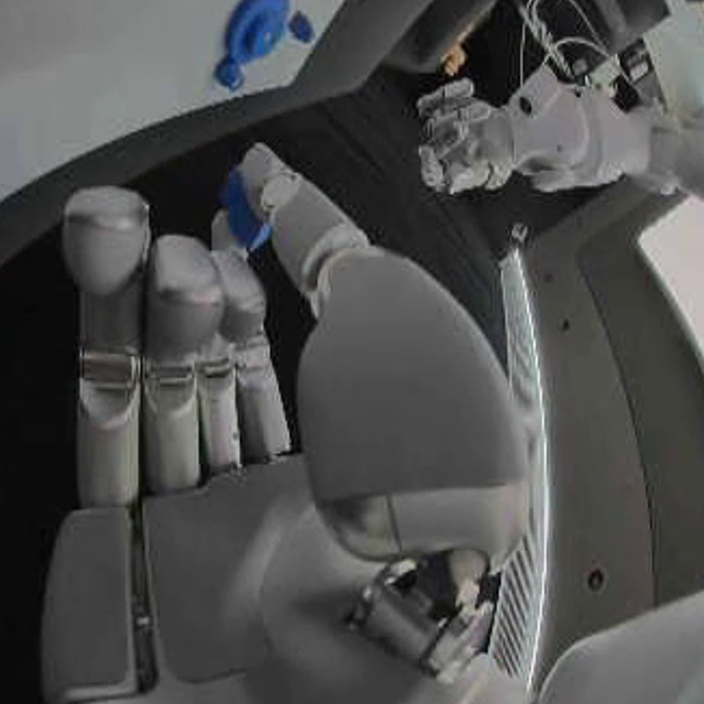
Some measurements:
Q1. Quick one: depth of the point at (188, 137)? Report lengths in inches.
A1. ~8.9in

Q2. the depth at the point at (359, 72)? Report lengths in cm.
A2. ~54.6cm

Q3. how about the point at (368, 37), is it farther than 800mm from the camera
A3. no

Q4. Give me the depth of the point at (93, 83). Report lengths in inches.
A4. ~3.4in

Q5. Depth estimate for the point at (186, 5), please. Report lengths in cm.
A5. ~9.8cm

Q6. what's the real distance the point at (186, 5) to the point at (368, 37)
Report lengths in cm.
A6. ~43.2cm

